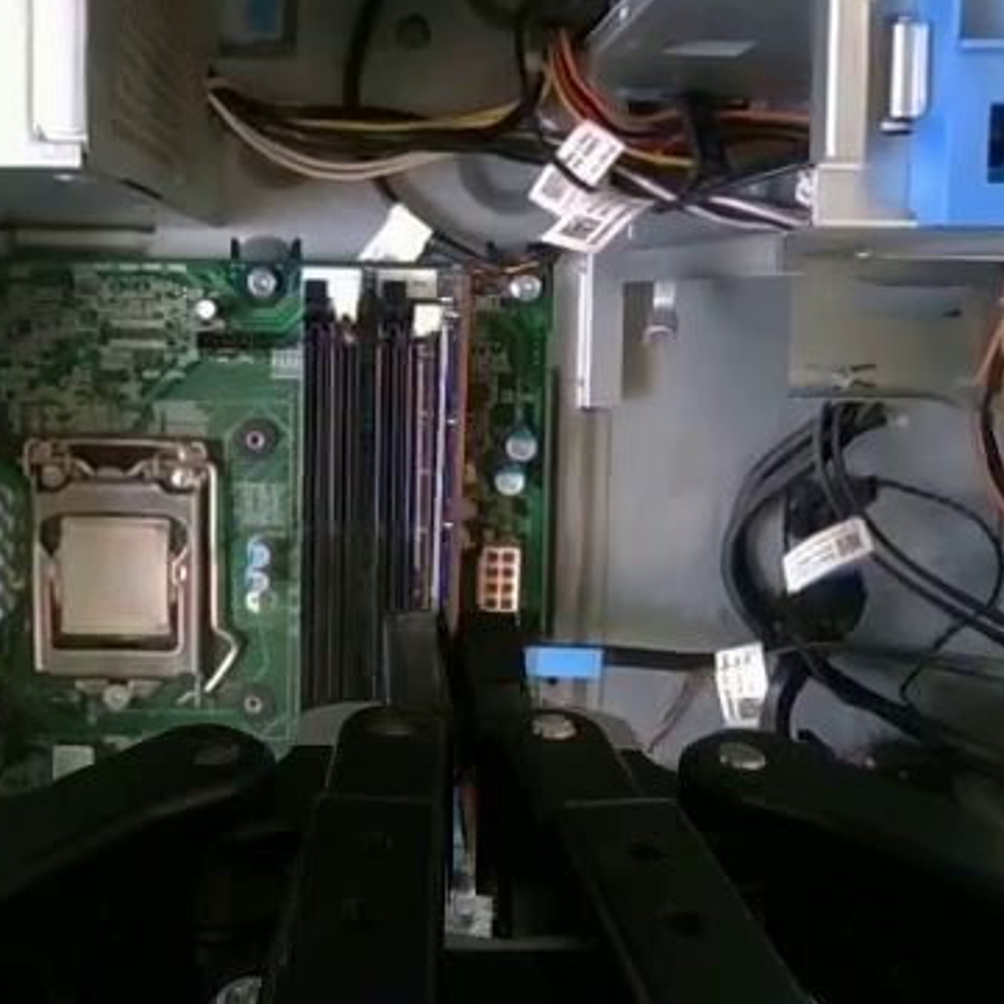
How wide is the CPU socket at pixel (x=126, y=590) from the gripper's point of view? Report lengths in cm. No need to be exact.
~5 centimeters
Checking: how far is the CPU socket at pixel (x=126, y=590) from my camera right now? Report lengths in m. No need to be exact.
~0.30 meters
